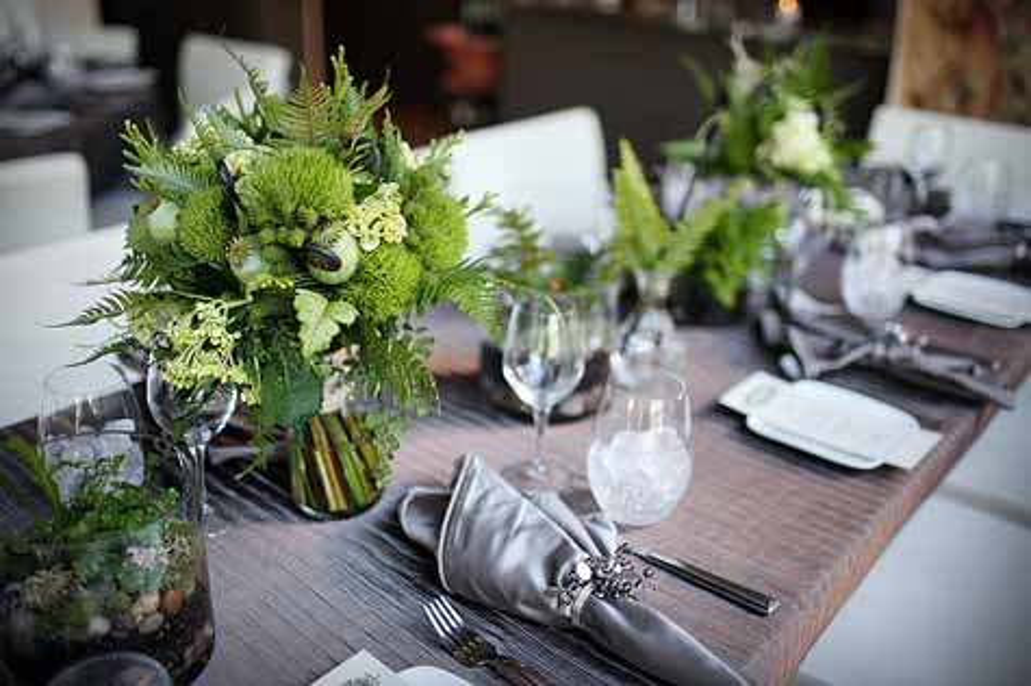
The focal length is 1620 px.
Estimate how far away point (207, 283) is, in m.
1.359
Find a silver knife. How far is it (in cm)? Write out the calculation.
Location: (713, 582)
Opposite edges: (630, 548), (775, 611)
Apparent span = √((775 − 630)² + (611 − 548)²) = 158 px
Actual span ≈ 13.4 cm
Depth = focal length × actual span ÷ apparent span = 1620 × 13.4 ÷ 158 = 137.4 cm
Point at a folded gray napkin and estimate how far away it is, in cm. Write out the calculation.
Location: (867, 348)
Opposite edges: (758, 320), (1012, 391)
Apparent span = √((1012 − 758)² + (391 − 320)²) = 264 px
Actual span ≈ 29.5 cm
Depth = focal length × actual span ÷ apparent span = 1620 × 29.5 ÷ 264 = 181.0 cm
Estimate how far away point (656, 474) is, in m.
1.476
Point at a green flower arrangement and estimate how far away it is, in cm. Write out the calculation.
Location: (291, 255)
Opposite edges: (126, 250), (482, 268)
Apparent span = √((482 − 126)² + (268 − 250)²) = 356 px
Actual span ≈ 29.3 cm
Depth = focal length × actual span ÷ apparent span = 1620 × 29.3 ÷ 356 = 133.3 cm
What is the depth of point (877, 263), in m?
1.959
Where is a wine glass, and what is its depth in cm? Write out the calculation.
Location: (541, 376)
Opposite edges: (535, 491), (545, 298)
Apparent span = √((545 − 535)² + (491 − 298)²) = 193 px
Actual span ≈ 18.2 cm
Depth = focal length × actual span ÷ apparent span = 1620 × 18.2 ÷ 193 = 152.8 cm
